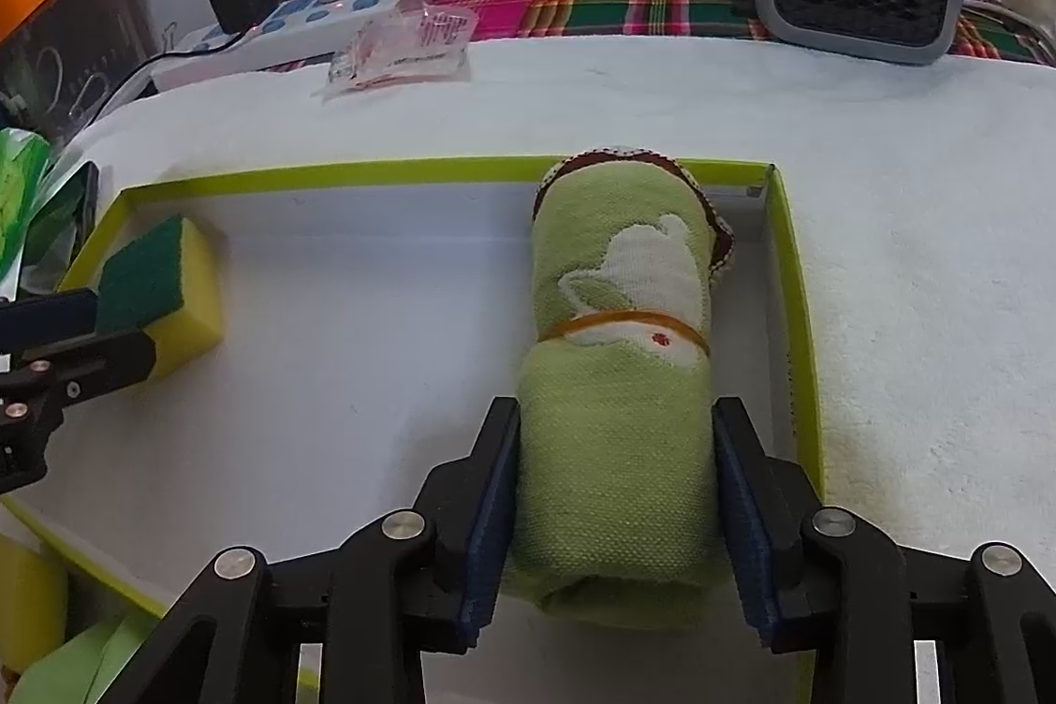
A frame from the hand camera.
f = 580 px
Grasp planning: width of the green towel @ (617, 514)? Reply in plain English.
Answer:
From the image, the width of the green towel @ (617, 514) is estimated at 3.8 centimeters.
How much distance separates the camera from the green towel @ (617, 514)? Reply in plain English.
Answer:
The camera's distance to the green towel @ (617, 514) comes out to 9.0 centimeters.
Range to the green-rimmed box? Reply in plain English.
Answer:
By my estimate, the green-rimmed box is 18.4 centimeters from the camera.
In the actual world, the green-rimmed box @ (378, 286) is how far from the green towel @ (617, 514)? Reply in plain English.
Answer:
Straight-line distance, the green-rimmed box @ (378, 286) to the green towel @ (617, 514): 12.8 centimeters.
